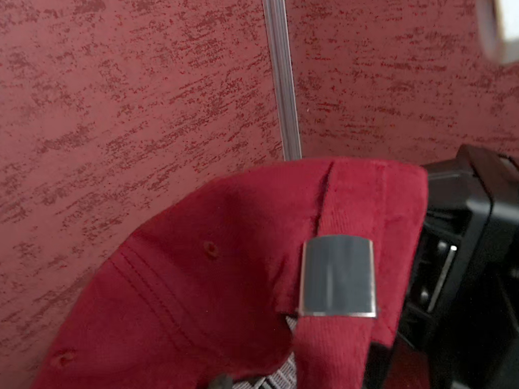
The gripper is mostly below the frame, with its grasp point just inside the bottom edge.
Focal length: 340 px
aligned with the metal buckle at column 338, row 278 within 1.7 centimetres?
No.
